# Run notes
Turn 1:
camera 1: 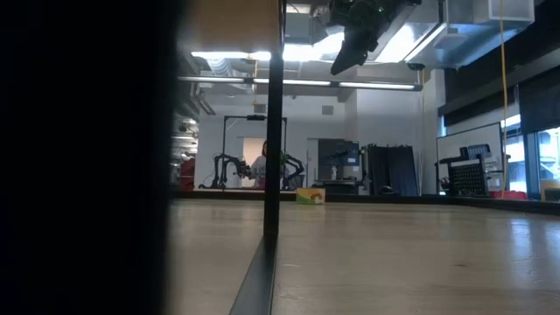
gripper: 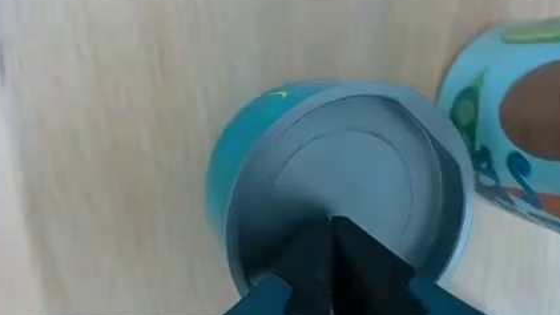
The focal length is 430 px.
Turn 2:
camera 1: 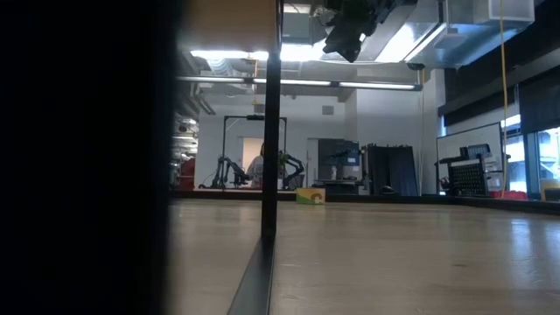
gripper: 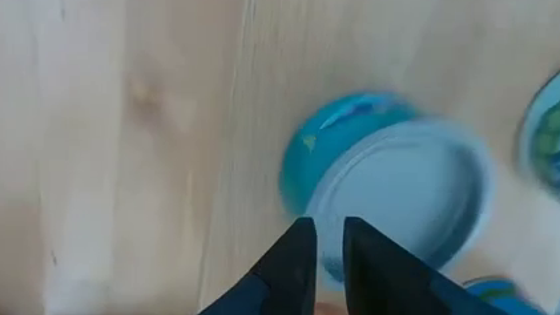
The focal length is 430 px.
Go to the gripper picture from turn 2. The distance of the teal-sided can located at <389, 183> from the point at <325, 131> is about 3.0 cm.
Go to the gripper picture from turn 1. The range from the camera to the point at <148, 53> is 11.3 cm.
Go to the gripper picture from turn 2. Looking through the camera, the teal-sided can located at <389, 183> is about 14.6 cm away.
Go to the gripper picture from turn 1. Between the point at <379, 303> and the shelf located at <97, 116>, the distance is 8.6 cm.
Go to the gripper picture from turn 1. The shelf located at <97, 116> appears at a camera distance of 11.3 cm.
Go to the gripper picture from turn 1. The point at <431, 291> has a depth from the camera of 6.6 cm.
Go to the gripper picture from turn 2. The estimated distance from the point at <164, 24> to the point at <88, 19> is 4.2 cm.
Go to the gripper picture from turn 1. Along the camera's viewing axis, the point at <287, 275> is 7.3 cm out.
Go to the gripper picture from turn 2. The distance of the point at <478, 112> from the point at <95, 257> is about 27.3 cm.
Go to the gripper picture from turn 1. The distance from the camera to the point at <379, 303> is 6.5 cm.
